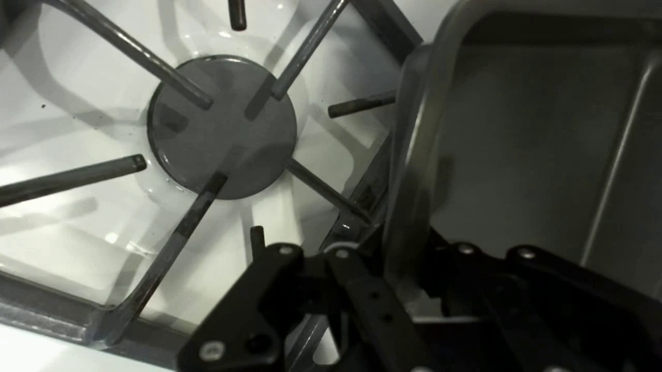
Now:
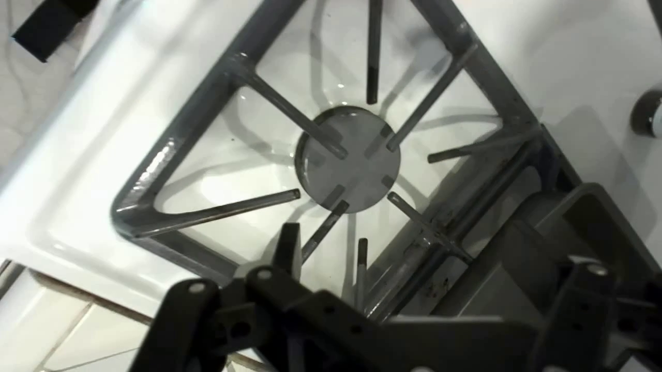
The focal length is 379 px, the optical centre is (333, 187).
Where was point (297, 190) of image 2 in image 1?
[139, 156]
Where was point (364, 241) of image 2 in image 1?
[258, 228]
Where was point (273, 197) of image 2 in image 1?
[100, 167]
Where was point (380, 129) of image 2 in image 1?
[262, 81]
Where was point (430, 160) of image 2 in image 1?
[333, 112]
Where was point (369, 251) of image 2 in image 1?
hidden
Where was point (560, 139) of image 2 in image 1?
hidden
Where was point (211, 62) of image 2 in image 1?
out of view
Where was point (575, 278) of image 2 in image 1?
on the gripper
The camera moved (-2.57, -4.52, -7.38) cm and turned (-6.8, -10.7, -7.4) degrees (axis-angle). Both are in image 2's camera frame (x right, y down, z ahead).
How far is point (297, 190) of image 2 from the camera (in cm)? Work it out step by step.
Match in image 1: (139, 156)
Lens distortion: small
Without the rotation = (139, 156) rotated by (6.8, 10.7, 7.4) degrees = (226, 95)
Shift in y = 95 - 190 = -95 px
Pixels from centre = 95 - 187 = -92 px
Depth = (focal length * move down - pixels from centre * move ahead) / shift = (379 * (-4.52) - (-92) * (-7.38)) / (-95) = (-1713.08 - 678.96) / (-95) = -2392.04 / (-95) = 25.2 cm
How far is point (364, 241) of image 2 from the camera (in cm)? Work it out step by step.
Match in image 1: (258, 228)
Lens distortion: small
Without the rotation = (258, 228) rotated by (6.8, 10.7, 7.4) degrees = (328, 177)
Shift in y = 177 - 241 = -64 px
Pixels from centre = 177 - 187 = -10 px
Depth = (focal length * move down - pixels from centre * move ahead) / shift = (379 * (-4.52) - (-10) * (-7.38)) / (-64) = (-1713.08 - 73.8) / (-64) = -1786.88 / (-64) = 27.9 cm
